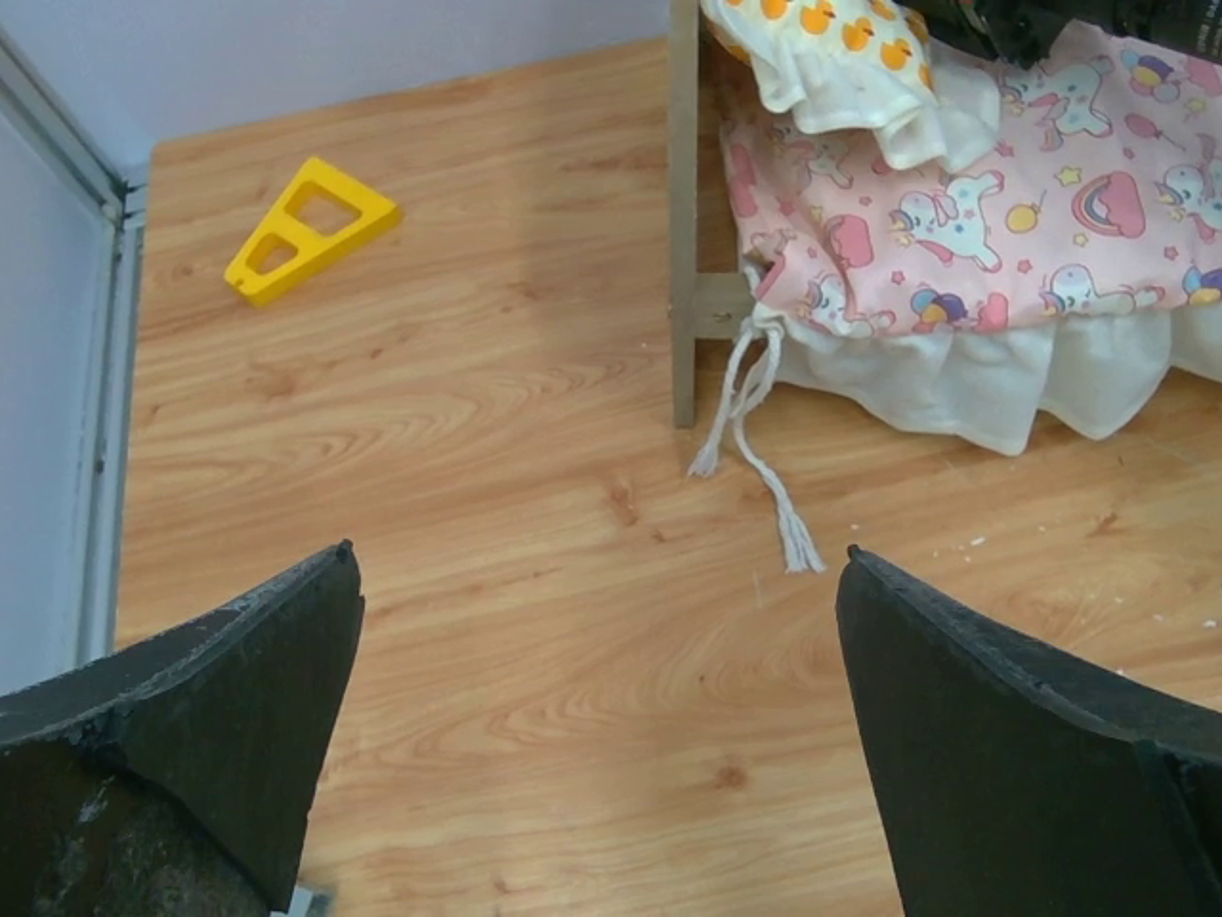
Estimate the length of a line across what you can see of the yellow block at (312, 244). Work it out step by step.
Real size ≈ 11.7 cm
Endpoints: (268, 304), (359, 182)
Size in the image = √((359 - 268)² + (304 - 182)²) = 152 px
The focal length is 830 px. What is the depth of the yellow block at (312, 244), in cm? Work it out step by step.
Distance from the camera = focal length × real size / size in the image = 830 × 11.7 / 152 = 63.9 cm
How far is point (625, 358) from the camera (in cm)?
55.7
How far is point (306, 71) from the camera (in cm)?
66.7
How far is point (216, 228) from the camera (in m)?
0.643
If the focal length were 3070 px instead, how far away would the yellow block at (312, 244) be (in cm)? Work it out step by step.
Distance from the camera = focal length × real size / size in the image = 3070 × 11.7 / 152 = 236.3 cm
